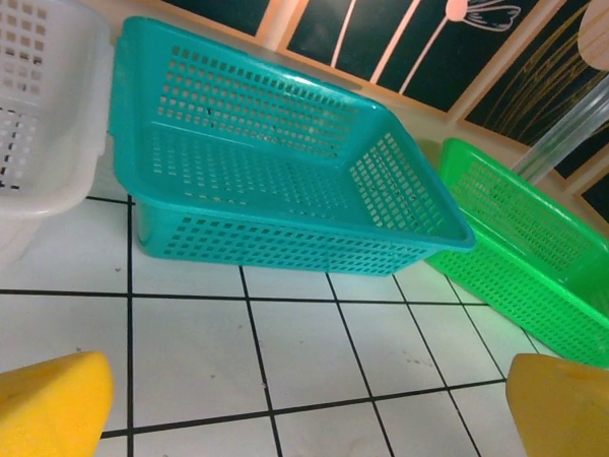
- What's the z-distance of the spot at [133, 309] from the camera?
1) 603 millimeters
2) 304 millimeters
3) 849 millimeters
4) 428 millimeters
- 2
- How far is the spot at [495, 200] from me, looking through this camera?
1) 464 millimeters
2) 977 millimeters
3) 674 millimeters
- 3
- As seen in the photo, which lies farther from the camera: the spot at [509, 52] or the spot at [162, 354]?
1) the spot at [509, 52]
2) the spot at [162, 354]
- 1
